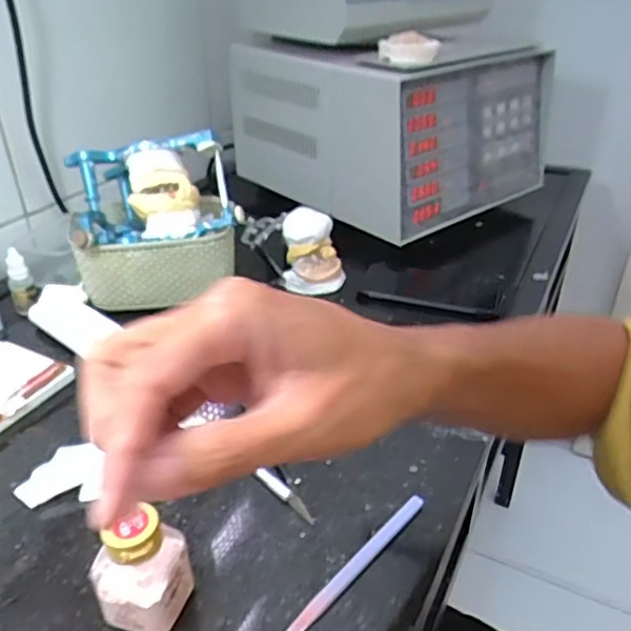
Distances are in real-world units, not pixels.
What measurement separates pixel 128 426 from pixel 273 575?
22.6 cm

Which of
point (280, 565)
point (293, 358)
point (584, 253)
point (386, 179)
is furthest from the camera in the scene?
point (584, 253)

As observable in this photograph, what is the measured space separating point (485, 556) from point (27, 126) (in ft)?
3.686

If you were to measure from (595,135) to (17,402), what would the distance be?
1.066m

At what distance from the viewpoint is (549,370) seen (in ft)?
1.064

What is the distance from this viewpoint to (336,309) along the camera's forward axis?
223mm

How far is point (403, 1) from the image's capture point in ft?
2.295

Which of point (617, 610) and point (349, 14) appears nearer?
point (349, 14)

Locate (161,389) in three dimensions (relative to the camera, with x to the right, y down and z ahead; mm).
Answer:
(-48, 23, 186)

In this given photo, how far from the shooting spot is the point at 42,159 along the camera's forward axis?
73.5 cm

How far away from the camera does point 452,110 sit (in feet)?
2.412

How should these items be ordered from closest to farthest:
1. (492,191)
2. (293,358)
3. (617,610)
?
(293,358) → (492,191) → (617,610)

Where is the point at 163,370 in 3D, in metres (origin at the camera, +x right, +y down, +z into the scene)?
(-0.048, 0.018, 0.188)

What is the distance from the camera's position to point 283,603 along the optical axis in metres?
0.351

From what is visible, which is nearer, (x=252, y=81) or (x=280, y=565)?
(x=280, y=565)

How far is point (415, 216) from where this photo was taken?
2.477ft

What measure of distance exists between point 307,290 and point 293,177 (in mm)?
236

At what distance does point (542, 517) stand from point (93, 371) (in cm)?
119.5

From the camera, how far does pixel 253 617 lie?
13.57 inches

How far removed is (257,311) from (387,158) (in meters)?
0.543

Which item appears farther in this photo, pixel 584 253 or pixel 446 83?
pixel 584 253

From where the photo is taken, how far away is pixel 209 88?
1.142 m

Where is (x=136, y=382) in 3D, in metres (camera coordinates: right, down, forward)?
(-0.056, 0.021, 0.186)
